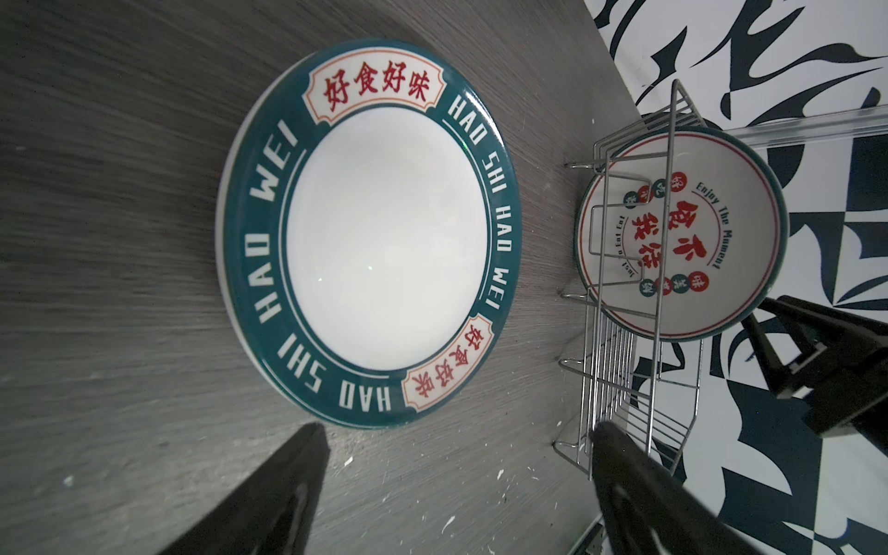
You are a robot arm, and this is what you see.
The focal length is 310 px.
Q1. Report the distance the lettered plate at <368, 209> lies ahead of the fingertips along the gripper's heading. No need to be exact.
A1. 11 centimeters

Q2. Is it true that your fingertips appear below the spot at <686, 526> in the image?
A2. no

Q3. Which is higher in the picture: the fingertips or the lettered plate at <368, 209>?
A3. the lettered plate at <368, 209>

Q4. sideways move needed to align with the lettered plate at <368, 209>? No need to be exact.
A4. 5 centimeters to the left

